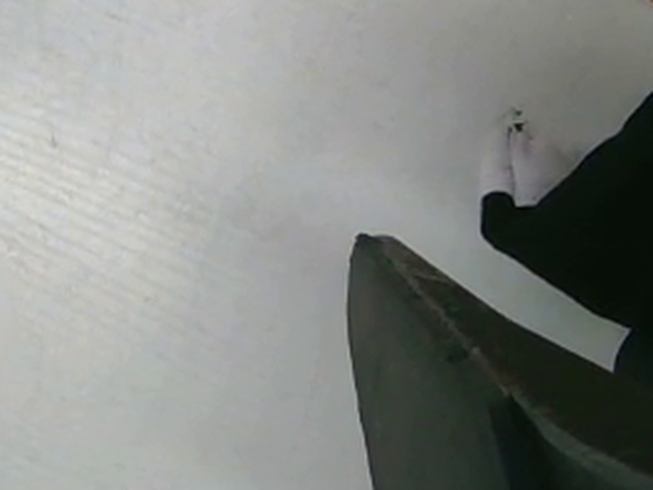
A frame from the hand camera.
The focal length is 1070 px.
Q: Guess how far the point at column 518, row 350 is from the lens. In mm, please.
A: Approximately 103 mm.
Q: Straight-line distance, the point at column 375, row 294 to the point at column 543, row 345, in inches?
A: Approximately 1.2 in.
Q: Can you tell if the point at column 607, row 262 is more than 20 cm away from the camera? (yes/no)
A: Yes.
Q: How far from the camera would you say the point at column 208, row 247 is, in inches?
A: Approximately 10.9 in.
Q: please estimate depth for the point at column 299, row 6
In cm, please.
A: Approximately 26.1 cm.
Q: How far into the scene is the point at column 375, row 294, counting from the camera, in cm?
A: Approximately 13.2 cm.
